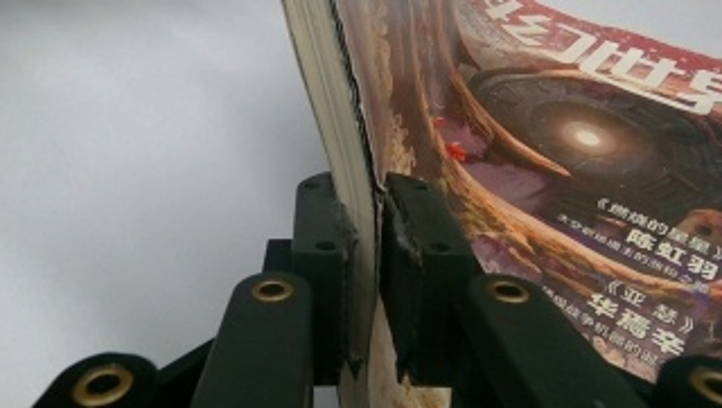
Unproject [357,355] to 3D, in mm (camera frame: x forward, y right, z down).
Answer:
(94, -1, 29)

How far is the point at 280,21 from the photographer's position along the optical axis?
0.816 feet

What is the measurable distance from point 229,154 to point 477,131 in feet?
0.34

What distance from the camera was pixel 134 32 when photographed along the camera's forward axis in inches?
8.85

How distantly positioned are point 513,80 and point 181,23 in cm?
16.4

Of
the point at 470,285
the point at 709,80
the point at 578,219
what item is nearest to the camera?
the point at 470,285

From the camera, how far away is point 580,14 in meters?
0.30

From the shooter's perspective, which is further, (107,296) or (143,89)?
(143,89)

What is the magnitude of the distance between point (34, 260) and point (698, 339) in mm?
197

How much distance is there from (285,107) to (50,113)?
9.2cm

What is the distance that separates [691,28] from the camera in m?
0.30

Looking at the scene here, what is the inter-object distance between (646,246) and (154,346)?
0.540 feet

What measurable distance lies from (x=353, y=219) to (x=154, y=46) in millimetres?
175

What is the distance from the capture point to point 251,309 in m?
0.07

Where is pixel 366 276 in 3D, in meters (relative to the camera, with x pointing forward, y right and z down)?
(0.094, 0.001, 0.014)

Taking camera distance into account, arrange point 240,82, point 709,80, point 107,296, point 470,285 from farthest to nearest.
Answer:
1. point 709,80
2. point 240,82
3. point 107,296
4. point 470,285

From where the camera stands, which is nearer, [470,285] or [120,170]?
[470,285]

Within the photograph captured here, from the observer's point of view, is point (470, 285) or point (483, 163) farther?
point (483, 163)

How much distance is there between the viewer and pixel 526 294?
0.251 ft

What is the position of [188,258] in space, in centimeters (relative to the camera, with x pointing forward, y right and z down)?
(14.7, -5.3, 1.7)

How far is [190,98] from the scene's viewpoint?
7.79 inches

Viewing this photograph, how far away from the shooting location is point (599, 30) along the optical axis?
28.1 centimetres

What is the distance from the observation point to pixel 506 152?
0.21 metres
